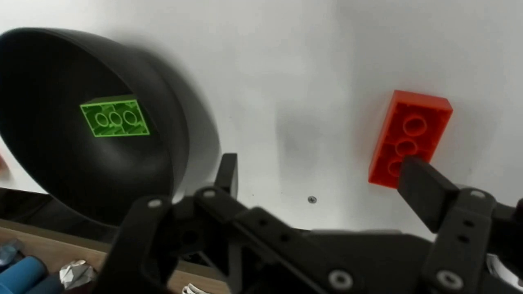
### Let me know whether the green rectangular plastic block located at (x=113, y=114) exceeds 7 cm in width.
no

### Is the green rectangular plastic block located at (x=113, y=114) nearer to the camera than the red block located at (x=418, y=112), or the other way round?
the red block

